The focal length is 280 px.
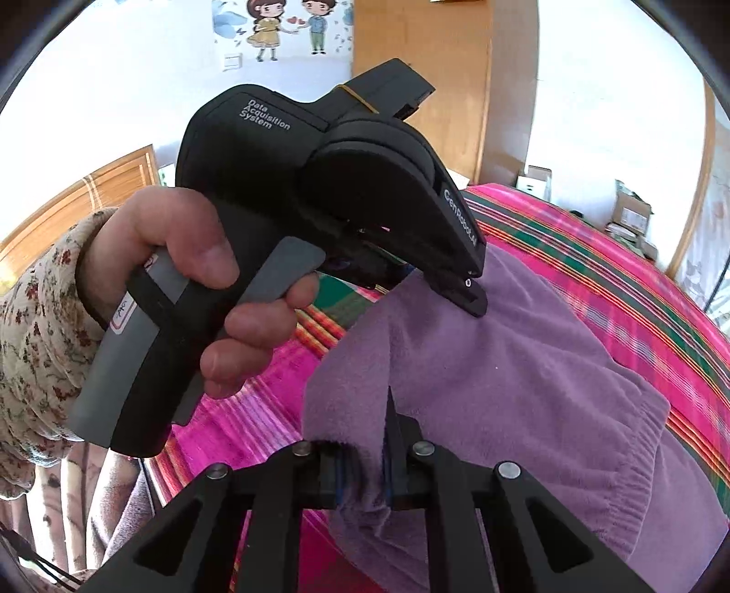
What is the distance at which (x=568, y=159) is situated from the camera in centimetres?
93.7

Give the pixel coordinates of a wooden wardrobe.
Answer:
(449,57)

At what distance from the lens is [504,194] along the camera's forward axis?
47.8 centimetres

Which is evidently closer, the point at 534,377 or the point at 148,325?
the point at 148,325

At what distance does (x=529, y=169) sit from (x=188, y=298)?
5.216ft

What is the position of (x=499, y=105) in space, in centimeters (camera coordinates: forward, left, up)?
(79.9, -57.0, 89.5)

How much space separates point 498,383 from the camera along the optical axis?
0.445 ft

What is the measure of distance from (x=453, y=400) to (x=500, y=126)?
128.3cm

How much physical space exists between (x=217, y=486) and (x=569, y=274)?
0.379 m

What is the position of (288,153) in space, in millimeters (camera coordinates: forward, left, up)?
(67, 21, 47)

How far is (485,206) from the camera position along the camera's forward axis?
0.410 meters

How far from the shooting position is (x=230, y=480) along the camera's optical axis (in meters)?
0.065

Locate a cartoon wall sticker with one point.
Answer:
(287, 27)

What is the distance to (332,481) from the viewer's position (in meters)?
0.069

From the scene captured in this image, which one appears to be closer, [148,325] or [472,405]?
[148,325]

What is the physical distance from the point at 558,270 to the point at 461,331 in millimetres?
235

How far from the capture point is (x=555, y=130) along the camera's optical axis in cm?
89.9

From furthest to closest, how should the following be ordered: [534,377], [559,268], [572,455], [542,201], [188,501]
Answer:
[542,201], [559,268], [534,377], [572,455], [188,501]

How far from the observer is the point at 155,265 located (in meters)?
0.077
